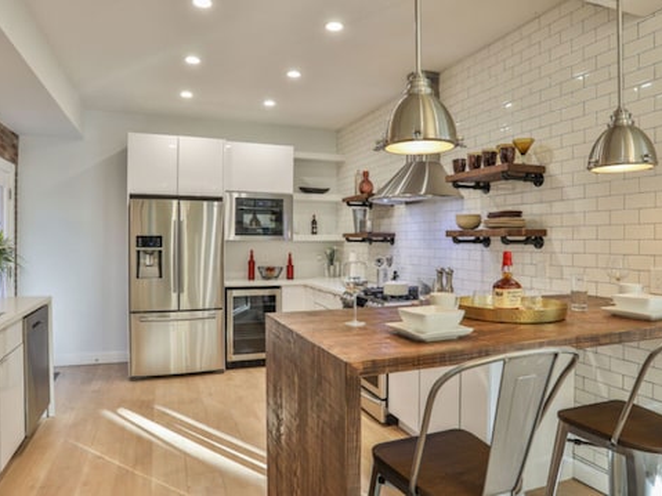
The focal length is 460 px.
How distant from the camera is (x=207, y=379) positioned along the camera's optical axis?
4.63m

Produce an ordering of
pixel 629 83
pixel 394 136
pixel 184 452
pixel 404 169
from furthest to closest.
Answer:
pixel 404 169 > pixel 184 452 > pixel 629 83 > pixel 394 136

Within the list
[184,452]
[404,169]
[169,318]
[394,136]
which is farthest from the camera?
[169,318]

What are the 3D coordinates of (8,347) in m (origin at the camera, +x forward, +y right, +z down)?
(2.69, -1.90, 0.59)

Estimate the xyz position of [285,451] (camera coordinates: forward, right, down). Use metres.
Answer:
(1.78, -0.18, 0.78)

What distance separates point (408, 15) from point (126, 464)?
3.33 m

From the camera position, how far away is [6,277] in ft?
14.6

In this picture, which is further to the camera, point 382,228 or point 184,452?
point 382,228

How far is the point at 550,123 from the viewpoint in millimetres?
2910

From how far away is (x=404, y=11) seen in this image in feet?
9.55

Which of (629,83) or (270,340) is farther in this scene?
(629,83)

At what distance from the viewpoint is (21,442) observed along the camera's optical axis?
2.94 m

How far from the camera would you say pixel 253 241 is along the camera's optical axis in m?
5.31

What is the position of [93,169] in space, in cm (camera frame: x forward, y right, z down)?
(505, -262, -87)

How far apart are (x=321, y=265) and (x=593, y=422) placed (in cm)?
436

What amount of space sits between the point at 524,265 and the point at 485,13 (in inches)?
64.6

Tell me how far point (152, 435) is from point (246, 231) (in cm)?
248

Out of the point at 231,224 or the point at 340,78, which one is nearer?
the point at 340,78

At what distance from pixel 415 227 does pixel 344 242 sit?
1.55 metres

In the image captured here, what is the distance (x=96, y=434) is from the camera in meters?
3.26

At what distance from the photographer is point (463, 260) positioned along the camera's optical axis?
3651 millimetres

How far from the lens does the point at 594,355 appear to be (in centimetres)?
263

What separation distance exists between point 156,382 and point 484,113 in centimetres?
383
